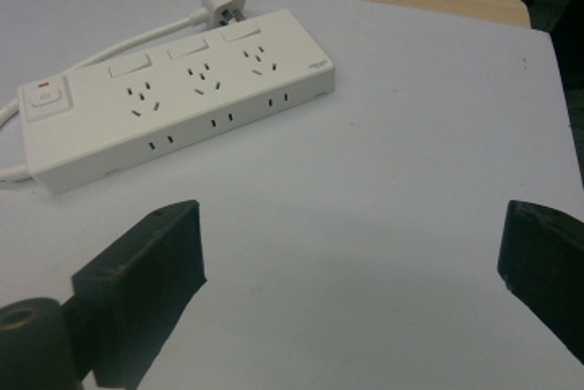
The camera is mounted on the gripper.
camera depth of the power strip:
0.23 m
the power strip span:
0.21 m
